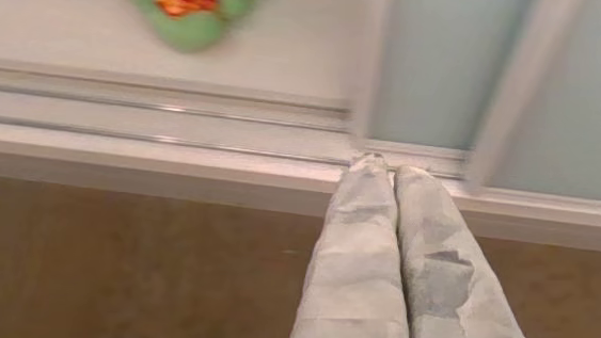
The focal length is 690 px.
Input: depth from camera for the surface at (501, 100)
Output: 0.608 m.
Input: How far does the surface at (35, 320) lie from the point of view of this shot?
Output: 0.737 m.
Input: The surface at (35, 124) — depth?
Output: 0.778 m.
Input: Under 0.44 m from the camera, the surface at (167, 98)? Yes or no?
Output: No.
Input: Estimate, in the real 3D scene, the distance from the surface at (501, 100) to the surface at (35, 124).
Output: 0.500 m.
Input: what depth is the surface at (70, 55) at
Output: 0.810 m.
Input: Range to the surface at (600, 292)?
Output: 0.771 m.
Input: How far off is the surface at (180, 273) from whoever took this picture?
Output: 0.766 m.
